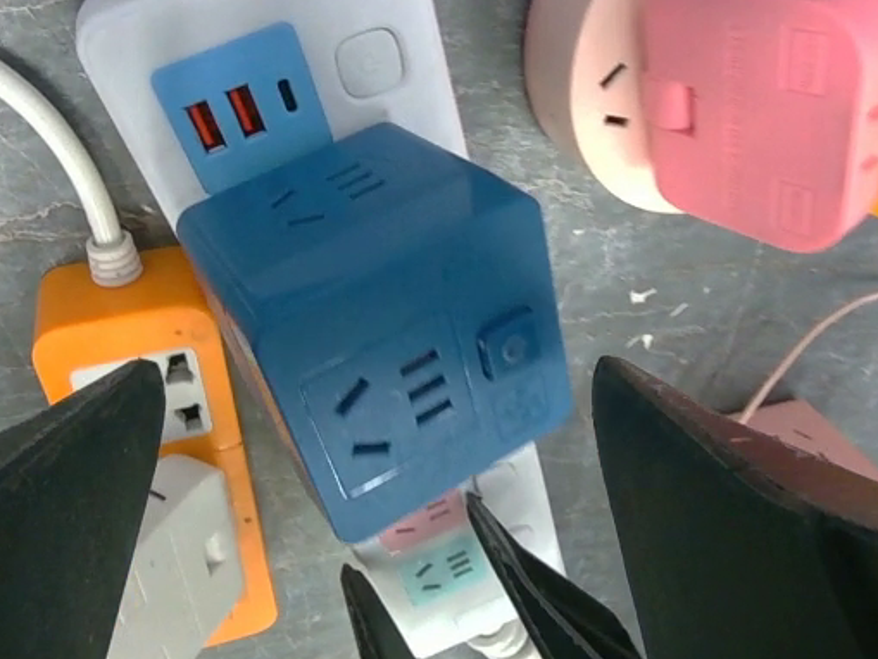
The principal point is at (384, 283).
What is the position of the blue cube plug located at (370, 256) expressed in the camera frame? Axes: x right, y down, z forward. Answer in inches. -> (-0.1, -0.2, 5.2)
